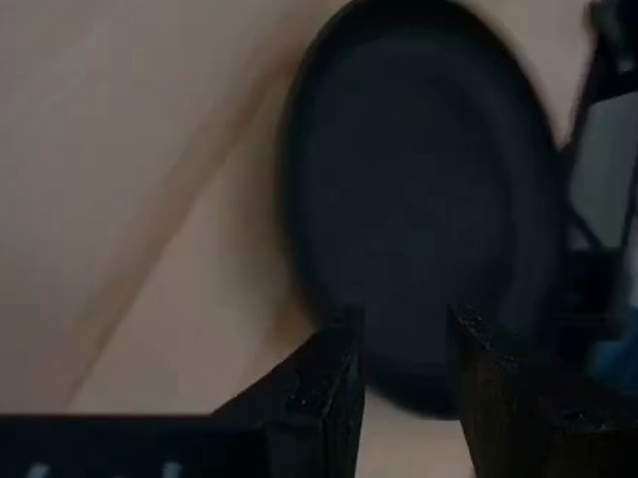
How far off is the point at <122, 73> from whoever took this picture? (Unit: m) A rough figure will do. Answer in a sentence. The distance between the lens and the point at <122, 73> is 0.18 metres.
Could you estimate how far the point at <21, 41> is from the camera? (Unit: m) A rough figure will do. Answer in a sentence. The estimated depth of the point at <21, 41> from the camera is 0.16 metres.
The point at <449, 114> or the point at <205, 408>, which one's closer? Answer in a sentence. Between the point at <205, 408> and the point at <449, 114>, the lens is nearest to the point at <205, 408>.
Please report the distance between the lens and the point at <28, 89>. (Unit: m) A rough figure will do. Answer in a sentence. From the viewpoint of this photo, the point at <28, 89> is 0.16 metres away.
is the camera less than 0.077 metres away from the point at <166, 42>
True or false? false
Can you tell how far the point at <308, 371> is from the camera? (Unit: m) A rough figure will do. Answer in a sentence. The camera depth at the point at <308, 371> is 0.07 metres.
How far is the point at <308, 371> to the point at <166, 42>? (Unit: m) A rough figure will do. Answer in a sentence. Taking depth into account, the point at <308, 371> and the point at <166, 42> are 0.16 metres apart.
